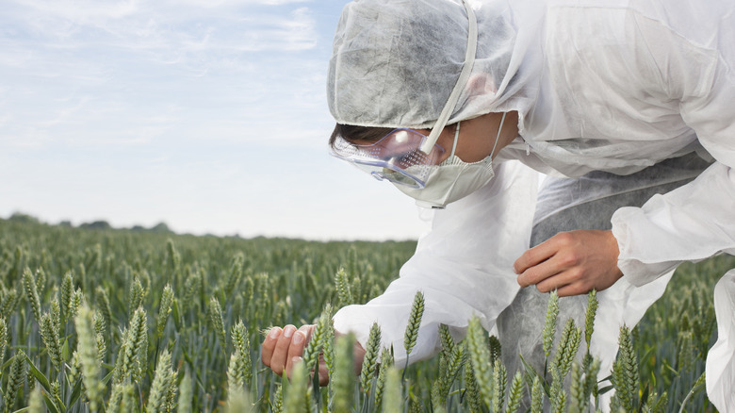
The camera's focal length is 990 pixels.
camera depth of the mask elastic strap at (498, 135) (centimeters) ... 117.0
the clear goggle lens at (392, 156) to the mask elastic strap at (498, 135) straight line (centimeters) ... 13.1
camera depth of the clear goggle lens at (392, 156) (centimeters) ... 114.4
